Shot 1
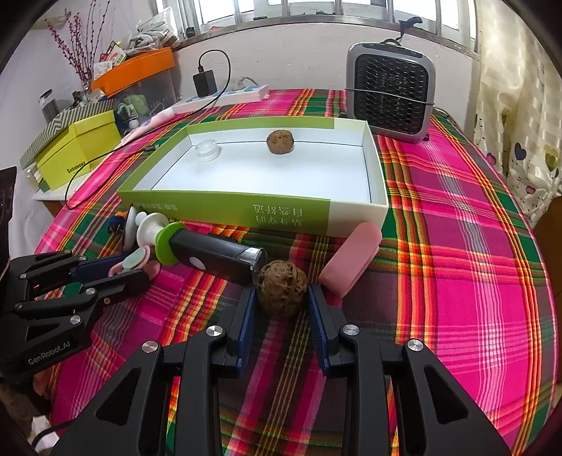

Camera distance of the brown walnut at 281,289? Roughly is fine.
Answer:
11 cm
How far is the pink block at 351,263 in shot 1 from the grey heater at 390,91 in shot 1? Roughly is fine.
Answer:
23 cm
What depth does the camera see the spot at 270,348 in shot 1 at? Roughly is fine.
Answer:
11 cm
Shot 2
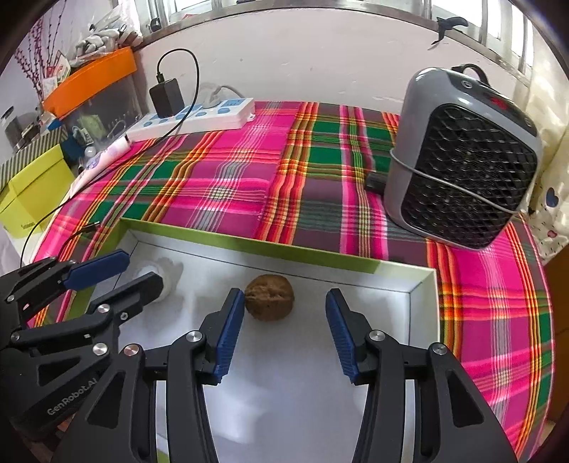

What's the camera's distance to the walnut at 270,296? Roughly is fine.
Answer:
12 cm
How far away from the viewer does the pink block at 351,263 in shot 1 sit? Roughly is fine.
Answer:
11 cm
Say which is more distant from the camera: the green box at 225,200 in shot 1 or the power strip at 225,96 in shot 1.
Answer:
The power strip
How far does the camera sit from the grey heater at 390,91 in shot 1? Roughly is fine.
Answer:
19 cm
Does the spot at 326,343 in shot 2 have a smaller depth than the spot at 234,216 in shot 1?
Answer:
Yep
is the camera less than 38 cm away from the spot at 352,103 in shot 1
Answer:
Yep
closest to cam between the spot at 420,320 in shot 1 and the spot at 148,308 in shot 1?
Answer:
The spot at 420,320 in shot 1
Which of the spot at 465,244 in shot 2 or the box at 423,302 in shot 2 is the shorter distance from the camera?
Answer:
The box at 423,302 in shot 2
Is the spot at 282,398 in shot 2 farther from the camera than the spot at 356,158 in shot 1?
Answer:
Nope
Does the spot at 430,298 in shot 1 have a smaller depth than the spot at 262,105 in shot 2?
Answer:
Yep
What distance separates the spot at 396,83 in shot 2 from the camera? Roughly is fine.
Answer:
31 cm
